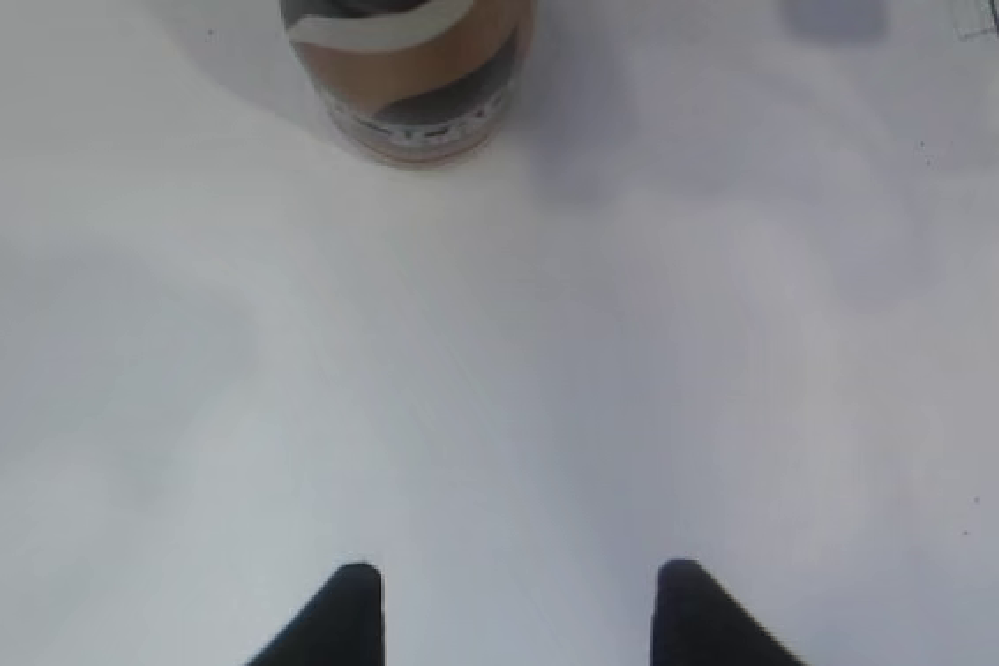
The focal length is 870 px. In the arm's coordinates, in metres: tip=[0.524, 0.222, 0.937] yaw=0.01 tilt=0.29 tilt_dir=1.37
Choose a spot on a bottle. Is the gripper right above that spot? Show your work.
Bottle: pixel (413, 75)
Spot straight below the gripper: (481, 451)
Gap right in the image ≈ -0.018 m
Gap up in the image ≈ 0.093 m
Image right, in the arm's axes = (cos(yaw), sin(yaw)) = (cos(0.01), sin(0.01)) = (1.000, 0.010)
Image up, in the arm's axes = (-sin(yaw), cos(yaw)) = (-0.010, 1.000)
Move = gap right × image right + gap up × image up = -0.018 × (1.000, 0.010) + 0.093 × (-0.010, 1.000) = (-0.019, 0.093) m
Goal = tip + move = (0.524, 0.222) + (-0.019, 0.093) = (0.505, 0.315) m
Distance to move = √((-0.019)² + 0.093²) = 0.095 m
Lined up (within 0.02 m)? 0.095 ≥ 0.02, so no
